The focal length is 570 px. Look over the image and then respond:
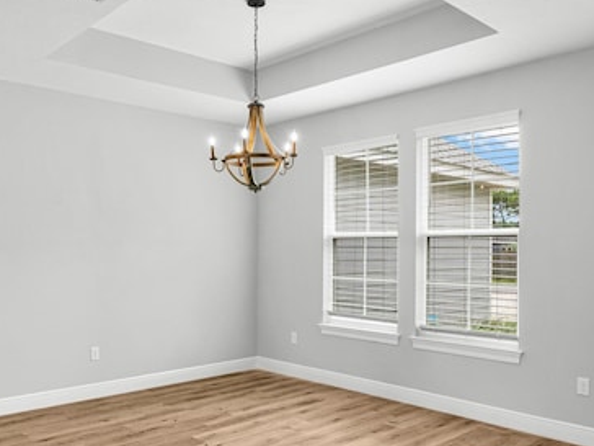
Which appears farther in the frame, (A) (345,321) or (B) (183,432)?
(A) (345,321)

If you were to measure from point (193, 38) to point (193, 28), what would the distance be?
0.21m

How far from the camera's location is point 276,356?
634cm

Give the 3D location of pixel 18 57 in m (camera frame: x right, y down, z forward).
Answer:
(-2.07, -1.22, 4.16)

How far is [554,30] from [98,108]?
12.4 feet

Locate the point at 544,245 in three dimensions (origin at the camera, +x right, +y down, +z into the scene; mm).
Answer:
(1802, 174, 4339)

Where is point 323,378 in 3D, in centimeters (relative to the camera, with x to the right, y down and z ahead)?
(26, 158, 580)

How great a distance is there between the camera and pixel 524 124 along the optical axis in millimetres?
4481

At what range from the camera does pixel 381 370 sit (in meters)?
5.31

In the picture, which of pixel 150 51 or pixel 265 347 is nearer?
pixel 150 51

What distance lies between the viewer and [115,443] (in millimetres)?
3909

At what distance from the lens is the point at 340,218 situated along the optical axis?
5.92 metres

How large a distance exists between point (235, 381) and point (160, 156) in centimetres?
245

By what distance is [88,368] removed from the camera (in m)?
5.10

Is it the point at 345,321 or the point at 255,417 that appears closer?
the point at 255,417

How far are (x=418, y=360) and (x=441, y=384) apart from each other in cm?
28

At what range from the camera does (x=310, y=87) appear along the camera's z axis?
16.6 feet

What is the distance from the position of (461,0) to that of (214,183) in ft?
11.4

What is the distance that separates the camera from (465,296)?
4840 mm

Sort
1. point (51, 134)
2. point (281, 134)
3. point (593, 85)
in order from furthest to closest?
point (281, 134), point (51, 134), point (593, 85)

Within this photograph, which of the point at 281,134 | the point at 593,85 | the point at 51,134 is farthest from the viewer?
the point at 281,134

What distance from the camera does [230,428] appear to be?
4.30 m

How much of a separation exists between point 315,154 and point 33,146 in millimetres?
2727
